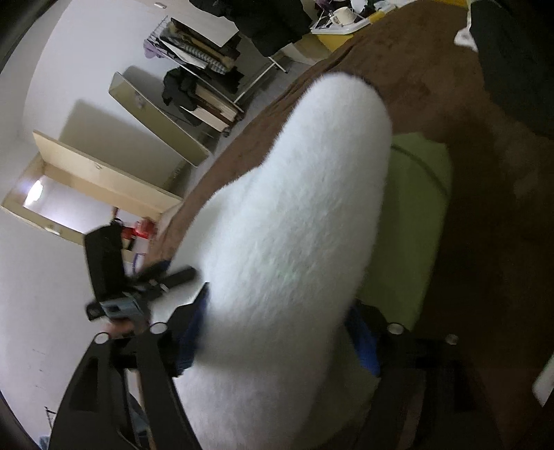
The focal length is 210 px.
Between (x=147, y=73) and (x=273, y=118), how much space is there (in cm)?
184.6

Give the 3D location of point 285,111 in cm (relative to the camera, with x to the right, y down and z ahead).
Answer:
(3.1, -30.7, 47.4)

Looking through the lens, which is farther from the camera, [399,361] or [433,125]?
[433,125]

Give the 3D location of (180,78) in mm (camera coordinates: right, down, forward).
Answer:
(-718, -1221, 1226)

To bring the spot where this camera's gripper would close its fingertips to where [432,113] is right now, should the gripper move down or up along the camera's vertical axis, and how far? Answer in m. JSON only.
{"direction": "up", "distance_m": 0.236}

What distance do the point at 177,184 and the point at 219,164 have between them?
6.026 feet

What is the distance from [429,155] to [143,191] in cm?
242.6

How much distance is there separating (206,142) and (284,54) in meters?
1.152

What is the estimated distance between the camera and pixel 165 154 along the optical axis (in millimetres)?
2122

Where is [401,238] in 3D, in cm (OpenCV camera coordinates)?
(10.4, 0.3, 15.2)

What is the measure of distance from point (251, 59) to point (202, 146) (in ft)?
3.192

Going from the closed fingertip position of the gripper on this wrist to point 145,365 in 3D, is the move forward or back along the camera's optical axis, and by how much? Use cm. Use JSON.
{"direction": "back", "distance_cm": 7.6}

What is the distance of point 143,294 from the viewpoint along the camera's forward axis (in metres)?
0.196

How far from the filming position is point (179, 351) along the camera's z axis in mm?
69

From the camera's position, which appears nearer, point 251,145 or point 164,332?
point 164,332

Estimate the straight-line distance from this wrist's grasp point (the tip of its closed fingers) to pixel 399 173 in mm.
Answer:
148

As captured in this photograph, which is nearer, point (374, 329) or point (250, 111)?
point (374, 329)

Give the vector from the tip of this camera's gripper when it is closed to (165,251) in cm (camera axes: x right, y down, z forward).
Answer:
(-39.8, 2.6, 59.6)

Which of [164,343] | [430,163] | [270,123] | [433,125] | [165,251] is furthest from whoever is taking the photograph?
[165,251]

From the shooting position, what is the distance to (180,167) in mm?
2308

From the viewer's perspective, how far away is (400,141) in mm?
176

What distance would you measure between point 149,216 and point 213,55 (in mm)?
2141

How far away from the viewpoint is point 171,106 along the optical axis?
1.610m

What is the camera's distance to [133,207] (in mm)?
2363

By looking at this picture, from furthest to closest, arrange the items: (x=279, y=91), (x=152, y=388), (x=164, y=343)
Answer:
(x=279, y=91), (x=164, y=343), (x=152, y=388)

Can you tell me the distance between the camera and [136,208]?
7.871 feet

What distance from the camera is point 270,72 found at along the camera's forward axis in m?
1.534
